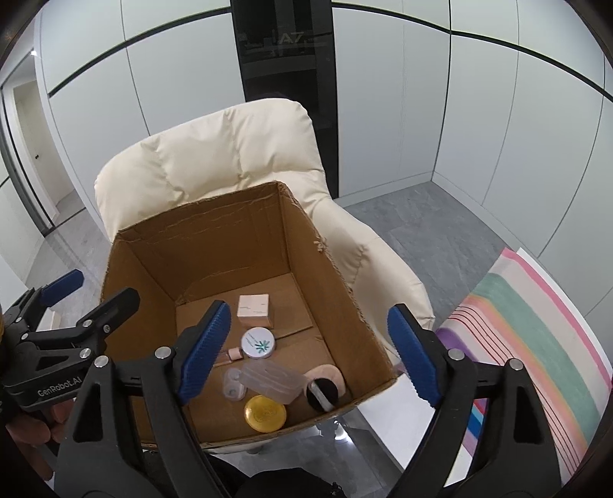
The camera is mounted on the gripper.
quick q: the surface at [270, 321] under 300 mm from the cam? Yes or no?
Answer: No.
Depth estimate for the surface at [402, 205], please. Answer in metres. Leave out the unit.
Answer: 1.270
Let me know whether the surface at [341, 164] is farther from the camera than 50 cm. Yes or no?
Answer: Yes.
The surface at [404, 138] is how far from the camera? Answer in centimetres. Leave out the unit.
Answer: 112.3
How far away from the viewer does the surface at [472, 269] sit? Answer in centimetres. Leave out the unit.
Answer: 91.9
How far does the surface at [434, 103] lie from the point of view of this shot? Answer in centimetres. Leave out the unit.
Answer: 102.5
